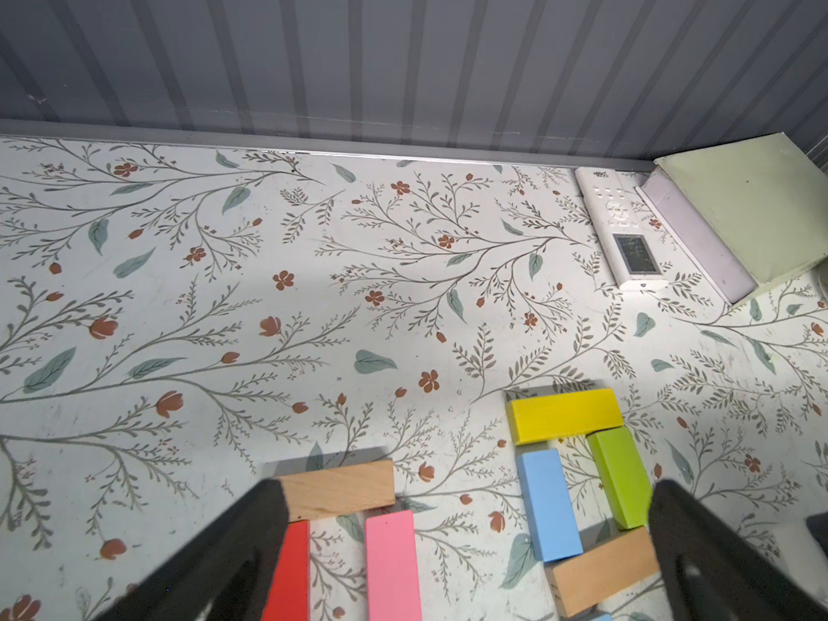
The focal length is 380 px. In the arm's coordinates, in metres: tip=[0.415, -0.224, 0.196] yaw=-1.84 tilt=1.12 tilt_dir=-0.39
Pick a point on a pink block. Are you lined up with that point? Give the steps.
Pink block: pixel (392, 541)
Where the gripper would land if lowered straight down: (397, 546)
Offset right in the picture ≈ -0.004 m
Offset up in the picture ≈ 0.002 m
Picture right, in the arm's axes = (cos(yaw), sin(yaw)) = (cos(-1.84), sin(-1.84)) = (-0.266, -0.964)
Picture up, in the arm's axes = (-sin(yaw), cos(yaw)) = (0.964, -0.266)
Move = offset right × picture right + offset up × picture up = -0.004 × (-0.266, -0.964) + 0.002 × (0.964, -0.266) = (0.003, 0.003) m
New position = tip + move = (0.415, -0.224) + (0.003, 0.003) = (0.418, -0.221) m
Length of the move = √(0.003² + 0.003²) = 0.004 m
Lined up (within 0.02 m)? 0.004 < 0.02, so yes
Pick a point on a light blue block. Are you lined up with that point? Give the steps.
Light blue block: pixel (551, 519)
Where the gripper would land if lowered straight down: (397, 546)
Offset right in the picture ≈ 0.099 m
Offset up in the picture ≈ 0.014 m
Picture right, in the arm's axes = (cos(yaw), sin(yaw)) = (cos(-1.84), sin(-1.84)) = (-0.266, -0.964)
Picture up, in the arm's axes = (-sin(yaw), cos(yaw)) = (0.964, -0.266)
Move = offset right × picture right + offset up × picture up = 0.099 × (-0.266, -0.964) + 0.014 × (0.964, -0.266) = (-0.013, -0.099) m
New position = tip + move = (0.415, -0.224) + (-0.013, -0.099) = (0.402, -0.323) m
Length of the move = √((-0.013)² + (-0.099)²) = 0.100 m
Lined up (within 0.02 m)? 0.100 ≥ 0.02, so no
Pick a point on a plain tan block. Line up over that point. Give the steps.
Plain tan block: pixel (338, 491)
Where the gripper would land if lowered straight down: (397, 546)
Offset right in the picture ≈ -0.038 m
Offset up in the picture ≈ 0.026 m
Picture right, in the arm's axes = (cos(yaw), sin(yaw)) = (cos(-1.84), sin(-1.84)) = (-0.266, -0.964)
Picture up, in the arm's axes = (-sin(yaw), cos(yaw)) = (0.964, -0.266)
Move = offset right × picture right + offset up × picture up = -0.038 × (-0.266, -0.964) + 0.026 × (0.964, -0.266) = (0.035, 0.030) m
New position = tip + move = (0.415, -0.224) + (0.035, 0.030) = (0.450, -0.194) m
Length of the move = √(0.035² + 0.030²) = 0.046 m
Lined up already (within 0.02 m)? 0.046 ≥ 0.02, so no
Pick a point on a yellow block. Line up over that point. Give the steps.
Yellow block: pixel (543, 418)
Where the gripper would land if lowered straight down: (397, 546)
Offset right in the picture ≈ 0.101 m
Offset up in the picture ≈ 0.077 m
Picture right, in the arm's axes = (cos(yaw), sin(yaw)) = (cos(-1.84), sin(-1.84)) = (-0.266, -0.964)
Picture up, in the arm's axes = (-sin(yaw), cos(yaw)) = (0.964, -0.266)
Move = offset right × picture right + offset up × picture up = 0.101 × (-0.266, -0.964) + 0.077 × (0.964, -0.266) = (0.047, -0.118) m
New position = tip + move = (0.415, -0.224) + (0.047, -0.118) = (0.462, -0.342) m
Length of the move = √(0.047² + (-0.118)²) = 0.127 m
Lined up already (within 0.02 m)? 0.127 ≥ 0.02, so no
